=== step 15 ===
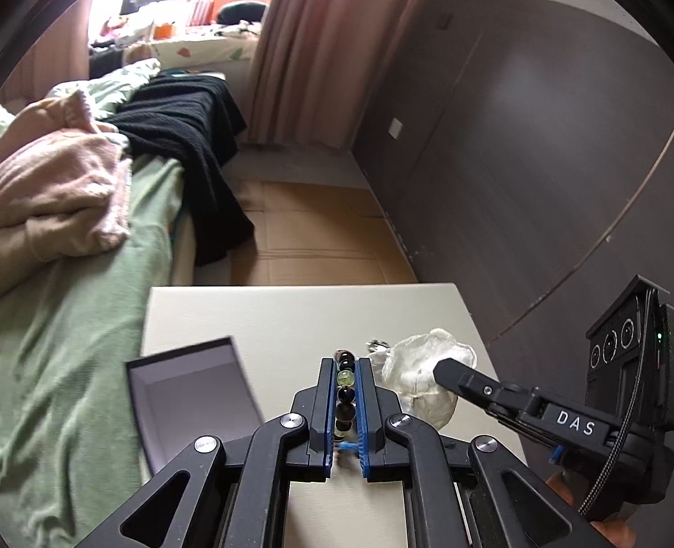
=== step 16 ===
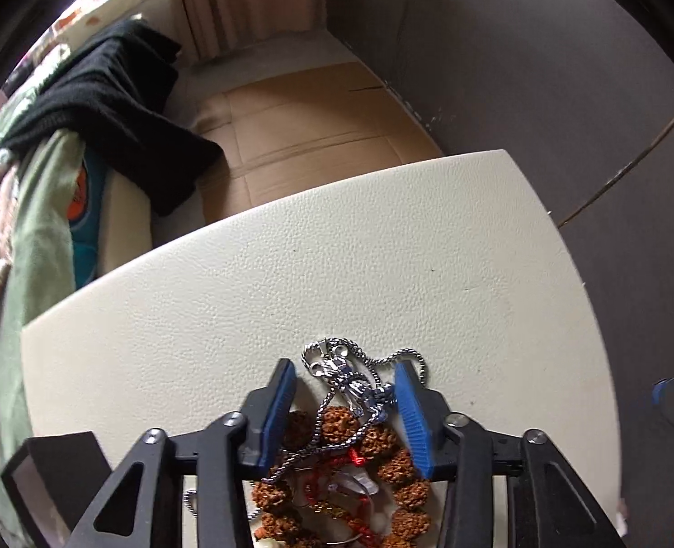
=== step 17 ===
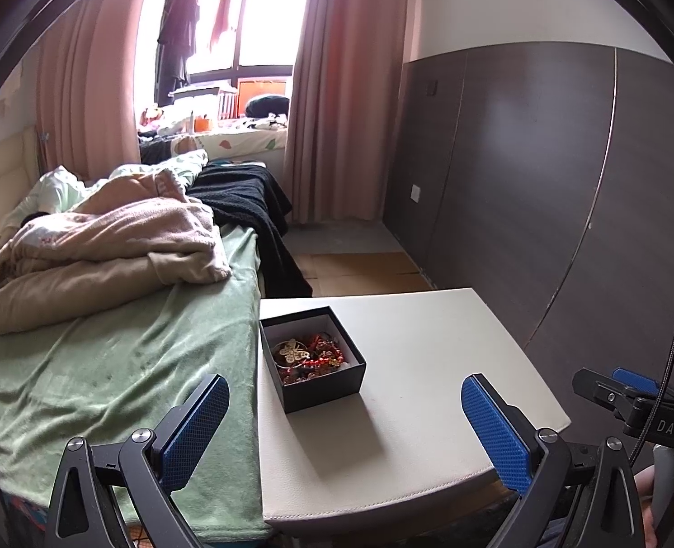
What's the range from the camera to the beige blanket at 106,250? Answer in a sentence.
It's 430mm away.

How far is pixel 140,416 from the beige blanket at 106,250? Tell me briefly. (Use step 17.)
Straight line: 367mm.

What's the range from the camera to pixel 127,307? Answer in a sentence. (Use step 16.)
The camera is 130mm from pixel 127,307.

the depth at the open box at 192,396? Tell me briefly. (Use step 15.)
Maybe 198mm.

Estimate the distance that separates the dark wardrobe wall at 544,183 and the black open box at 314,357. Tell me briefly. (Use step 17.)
roughly 820mm

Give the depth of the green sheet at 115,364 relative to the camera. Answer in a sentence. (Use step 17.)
That's 312mm.

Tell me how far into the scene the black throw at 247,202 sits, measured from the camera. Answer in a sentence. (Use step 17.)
The black throw at 247,202 sits about 813mm away.

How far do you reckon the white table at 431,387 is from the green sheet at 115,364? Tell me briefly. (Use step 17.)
Roughly 481mm in a straight line.

